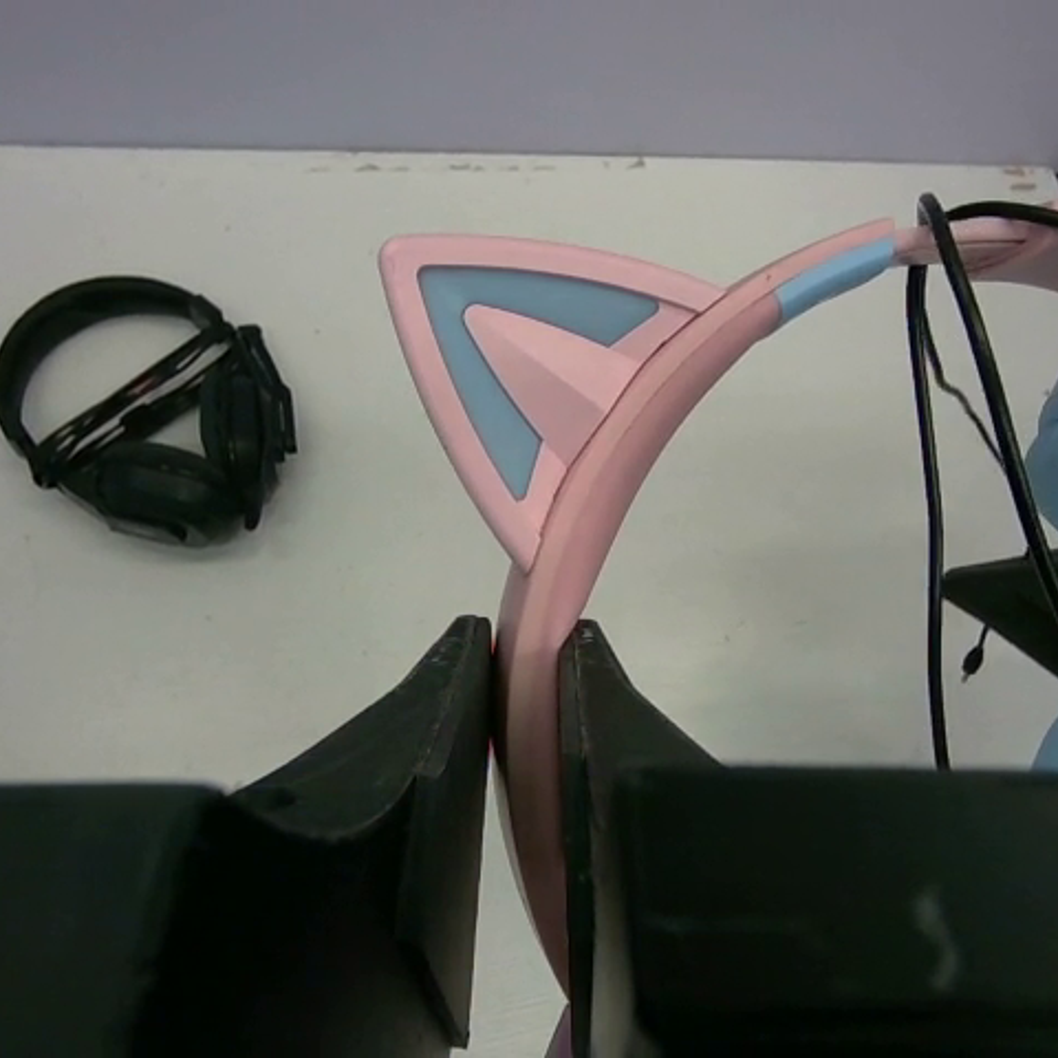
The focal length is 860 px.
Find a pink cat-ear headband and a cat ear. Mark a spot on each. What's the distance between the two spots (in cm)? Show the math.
Pink cat-ear headband: at (560, 362), depth ≈ 13.8 cm
Cat ear: at (525, 336), depth ≈ 13.9 cm
Difference across the image ≈ 0.7 cm
Depth difference = 13.9 − 13.8 = 0.1 cm
Straight-line distance = √(difference across the image² + depth difference²) = √(0.7² + 0.1²) = 0.7 cm
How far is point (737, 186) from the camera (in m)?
0.763
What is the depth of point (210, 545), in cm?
56.6
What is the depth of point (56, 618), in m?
0.532
